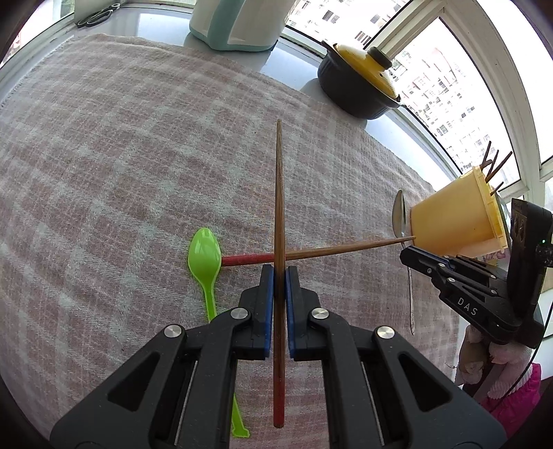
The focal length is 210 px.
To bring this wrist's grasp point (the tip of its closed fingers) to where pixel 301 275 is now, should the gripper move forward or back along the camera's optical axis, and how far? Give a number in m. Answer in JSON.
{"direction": "forward", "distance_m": 0.045}

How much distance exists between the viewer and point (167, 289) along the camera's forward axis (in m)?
0.127

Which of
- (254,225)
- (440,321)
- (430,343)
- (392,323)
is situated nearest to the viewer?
(254,225)

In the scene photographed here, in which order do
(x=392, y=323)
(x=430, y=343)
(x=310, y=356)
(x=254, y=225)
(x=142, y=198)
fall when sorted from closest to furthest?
1. (x=310, y=356)
2. (x=142, y=198)
3. (x=254, y=225)
4. (x=392, y=323)
5. (x=430, y=343)

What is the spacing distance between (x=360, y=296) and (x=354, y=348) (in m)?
0.156

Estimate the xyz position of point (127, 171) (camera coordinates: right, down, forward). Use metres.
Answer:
(-0.122, -0.038, 0.139)

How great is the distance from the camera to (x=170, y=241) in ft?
0.458

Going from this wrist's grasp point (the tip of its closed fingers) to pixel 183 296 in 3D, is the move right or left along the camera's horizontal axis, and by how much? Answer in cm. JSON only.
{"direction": "left", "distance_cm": 6.5}

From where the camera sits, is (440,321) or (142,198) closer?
(142,198)

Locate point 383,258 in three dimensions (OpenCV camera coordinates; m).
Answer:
(0.126, 0.048, 0.229)

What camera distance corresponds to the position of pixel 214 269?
0.139 m

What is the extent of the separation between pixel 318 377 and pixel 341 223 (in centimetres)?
15.4

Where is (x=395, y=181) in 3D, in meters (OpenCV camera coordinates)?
(0.191, -0.060, 0.306)

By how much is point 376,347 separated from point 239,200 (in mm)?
146

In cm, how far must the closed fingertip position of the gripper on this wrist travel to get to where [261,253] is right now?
3.9

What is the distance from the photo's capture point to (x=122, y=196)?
13.2 cm

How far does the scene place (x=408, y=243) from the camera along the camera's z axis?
0.264 m

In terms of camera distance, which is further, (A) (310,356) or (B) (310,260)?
(B) (310,260)

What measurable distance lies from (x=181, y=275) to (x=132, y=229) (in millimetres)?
51

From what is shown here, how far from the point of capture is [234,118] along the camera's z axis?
0.205m

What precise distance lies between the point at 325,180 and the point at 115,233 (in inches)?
8.18

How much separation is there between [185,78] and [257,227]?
19.9 centimetres

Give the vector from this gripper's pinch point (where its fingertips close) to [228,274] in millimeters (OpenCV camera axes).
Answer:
(-36, 6, 19)

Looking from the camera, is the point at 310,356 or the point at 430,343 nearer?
the point at 310,356

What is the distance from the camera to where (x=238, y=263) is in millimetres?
153

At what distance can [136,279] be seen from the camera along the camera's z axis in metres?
0.119

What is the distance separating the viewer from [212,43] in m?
0.215
